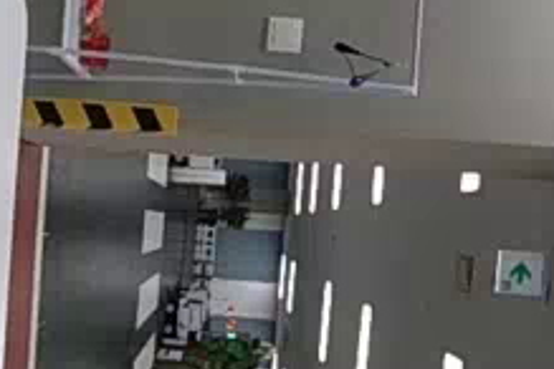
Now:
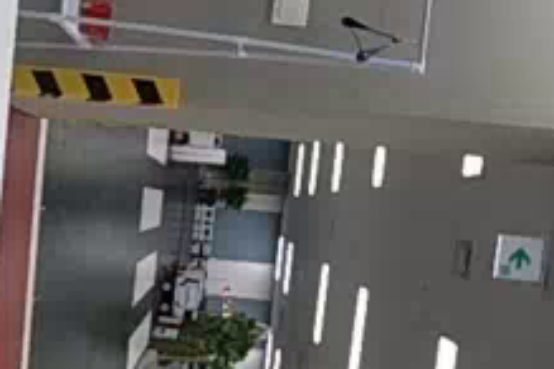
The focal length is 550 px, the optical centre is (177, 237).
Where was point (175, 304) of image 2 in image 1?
[179, 325]
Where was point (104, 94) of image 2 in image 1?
[105, 123]
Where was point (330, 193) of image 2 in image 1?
[330, 211]
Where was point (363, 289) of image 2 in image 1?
[366, 307]
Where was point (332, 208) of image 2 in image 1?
[333, 226]
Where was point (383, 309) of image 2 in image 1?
[387, 327]
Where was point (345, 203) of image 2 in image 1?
[346, 221]
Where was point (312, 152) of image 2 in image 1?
[311, 172]
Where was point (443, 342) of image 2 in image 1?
[449, 358]
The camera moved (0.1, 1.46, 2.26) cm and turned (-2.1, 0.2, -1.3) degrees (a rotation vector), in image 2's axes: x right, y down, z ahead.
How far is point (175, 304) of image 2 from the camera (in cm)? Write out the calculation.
Same point in image 1: (179, 325)
Lens distortion: small
With the camera's turn undone = (179, 325) rotated by (2.1, -0.2, 1.3) degrees = (175, 304)
Shift in x = 175 - 175 = 0 px, too small to triangulate
Depth by eye ≈ 926.0 cm
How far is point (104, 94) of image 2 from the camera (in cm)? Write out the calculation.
Same point in image 1: (105, 123)
Lens distortion: small
With the camera's turn undone = (105, 123) rotated by (2.1, -0.2, 1.3) degrees = (105, 100)
Shift in y = 100 - 94 = 6 px, too small to triangulate
Depth by eye ≈ 201.1 cm
